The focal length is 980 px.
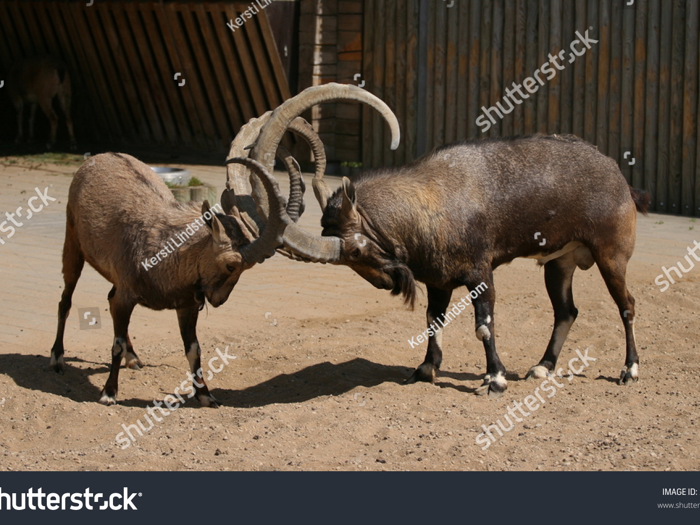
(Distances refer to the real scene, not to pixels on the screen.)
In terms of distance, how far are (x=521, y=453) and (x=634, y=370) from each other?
7.07 feet

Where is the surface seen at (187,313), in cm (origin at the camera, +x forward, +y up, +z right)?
(703, -37, -117)

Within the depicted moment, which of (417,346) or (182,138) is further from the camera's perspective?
(182,138)

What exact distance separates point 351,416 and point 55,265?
5.50 meters

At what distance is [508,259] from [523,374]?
1.00m

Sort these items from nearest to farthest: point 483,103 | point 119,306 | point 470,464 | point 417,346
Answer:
point 470,464 < point 119,306 < point 417,346 < point 483,103

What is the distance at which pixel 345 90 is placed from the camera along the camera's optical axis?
6653 mm

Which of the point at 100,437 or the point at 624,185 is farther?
the point at 624,185

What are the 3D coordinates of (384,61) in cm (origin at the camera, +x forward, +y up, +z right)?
(1750, 361, 63)

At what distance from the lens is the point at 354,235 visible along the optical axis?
6816 millimetres

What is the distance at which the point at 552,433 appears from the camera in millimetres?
6118

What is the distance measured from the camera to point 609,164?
7.71m

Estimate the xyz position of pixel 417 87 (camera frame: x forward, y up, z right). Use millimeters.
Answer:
(17100, 3067, 1187)

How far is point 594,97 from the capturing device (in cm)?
1487

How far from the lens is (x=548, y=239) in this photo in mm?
7444

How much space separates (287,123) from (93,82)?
51.4ft

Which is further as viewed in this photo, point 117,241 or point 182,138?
point 182,138

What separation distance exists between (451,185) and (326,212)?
3.29 ft

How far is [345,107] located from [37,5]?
744cm

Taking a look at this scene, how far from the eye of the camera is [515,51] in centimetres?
1567

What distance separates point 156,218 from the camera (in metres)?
7.13

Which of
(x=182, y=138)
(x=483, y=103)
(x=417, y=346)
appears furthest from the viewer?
(x=182, y=138)

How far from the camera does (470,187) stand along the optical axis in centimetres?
730
